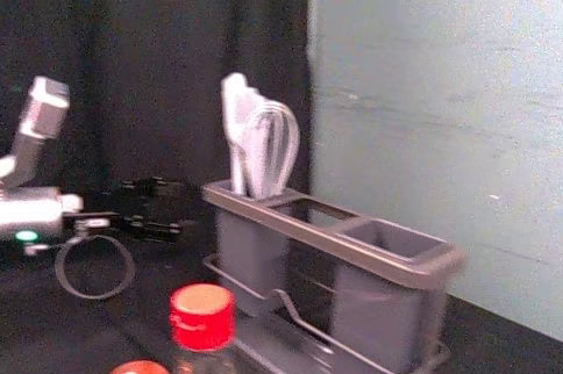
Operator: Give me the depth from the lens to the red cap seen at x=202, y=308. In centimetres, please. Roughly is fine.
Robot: Roughly 22 cm.
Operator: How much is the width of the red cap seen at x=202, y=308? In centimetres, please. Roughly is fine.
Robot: Close to 3 cm.
